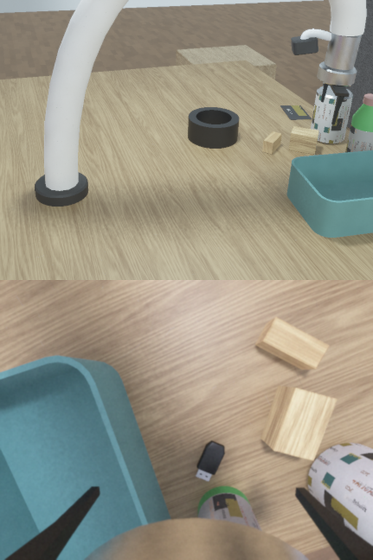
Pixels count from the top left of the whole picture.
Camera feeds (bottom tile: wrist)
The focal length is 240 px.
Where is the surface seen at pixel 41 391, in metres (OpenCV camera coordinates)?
(-0.139, -0.028, 0.232)

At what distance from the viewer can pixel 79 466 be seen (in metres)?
0.245

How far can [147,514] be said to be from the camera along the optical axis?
19.1 cm

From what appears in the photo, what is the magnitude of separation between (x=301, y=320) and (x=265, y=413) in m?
0.090

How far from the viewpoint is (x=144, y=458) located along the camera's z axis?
0.740ft

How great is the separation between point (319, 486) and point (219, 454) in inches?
3.70

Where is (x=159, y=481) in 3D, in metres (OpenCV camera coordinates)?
(-0.028, 0.064, 0.250)

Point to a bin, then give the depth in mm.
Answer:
(71,454), 243 mm

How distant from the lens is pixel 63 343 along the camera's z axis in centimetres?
22.6

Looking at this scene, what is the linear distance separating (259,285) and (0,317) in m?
0.239

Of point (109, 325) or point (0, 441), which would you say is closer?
point (109, 325)

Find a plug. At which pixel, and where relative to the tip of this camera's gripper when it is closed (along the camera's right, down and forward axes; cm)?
[210, 460], offset (1.8, 0.5, 11.6)

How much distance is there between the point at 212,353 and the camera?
0.737 ft

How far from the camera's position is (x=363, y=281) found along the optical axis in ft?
0.690

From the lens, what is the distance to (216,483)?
0.817 ft

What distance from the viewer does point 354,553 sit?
7.3 cm

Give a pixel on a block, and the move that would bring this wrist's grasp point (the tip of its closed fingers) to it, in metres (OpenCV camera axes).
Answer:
(297, 422), offset (0.085, -0.033, 0.075)

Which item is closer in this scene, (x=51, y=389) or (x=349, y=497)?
(x=349, y=497)

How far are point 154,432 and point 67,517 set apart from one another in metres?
0.149

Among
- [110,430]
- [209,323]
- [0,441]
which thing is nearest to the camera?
[110,430]
